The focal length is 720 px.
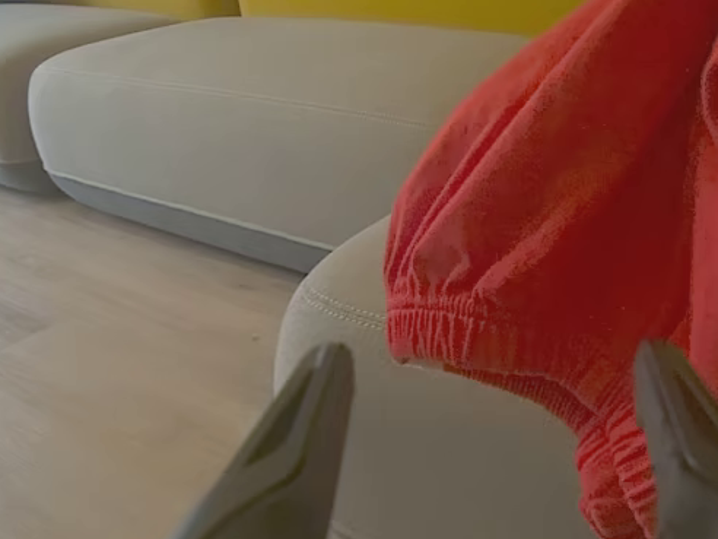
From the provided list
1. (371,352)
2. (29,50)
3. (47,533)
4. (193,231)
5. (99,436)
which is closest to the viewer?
(371,352)

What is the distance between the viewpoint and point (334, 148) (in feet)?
3.53

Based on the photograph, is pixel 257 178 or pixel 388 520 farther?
pixel 257 178

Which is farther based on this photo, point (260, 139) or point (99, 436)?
point (260, 139)

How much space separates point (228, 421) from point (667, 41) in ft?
3.04

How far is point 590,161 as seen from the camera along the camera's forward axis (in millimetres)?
155

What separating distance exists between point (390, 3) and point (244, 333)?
0.79m

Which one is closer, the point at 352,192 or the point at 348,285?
the point at 348,285

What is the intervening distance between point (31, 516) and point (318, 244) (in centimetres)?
52.9

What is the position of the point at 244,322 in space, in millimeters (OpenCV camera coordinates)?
(-181, 86, 1221)

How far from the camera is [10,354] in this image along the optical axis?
4.058 feet

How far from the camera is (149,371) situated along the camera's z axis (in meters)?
1.14

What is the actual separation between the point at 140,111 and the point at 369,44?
415 millimetres

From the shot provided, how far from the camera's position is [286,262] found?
1.31m

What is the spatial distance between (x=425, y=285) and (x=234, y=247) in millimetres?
1222

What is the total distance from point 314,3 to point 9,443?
1114 mm

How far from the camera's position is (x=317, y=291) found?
0.59m

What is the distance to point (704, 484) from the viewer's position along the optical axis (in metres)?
0.07

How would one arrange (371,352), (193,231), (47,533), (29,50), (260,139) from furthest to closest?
1. (29,50)
2. (193,231)
3. (260,139)
4. (47,533)
5. (371,352)

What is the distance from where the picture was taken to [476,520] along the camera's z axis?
517mm

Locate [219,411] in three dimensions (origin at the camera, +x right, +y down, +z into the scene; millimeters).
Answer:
(-185, 193, 1027)

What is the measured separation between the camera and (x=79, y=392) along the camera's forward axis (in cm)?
111.5

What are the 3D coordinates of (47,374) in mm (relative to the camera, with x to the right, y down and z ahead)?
(-453, 157, 1169)
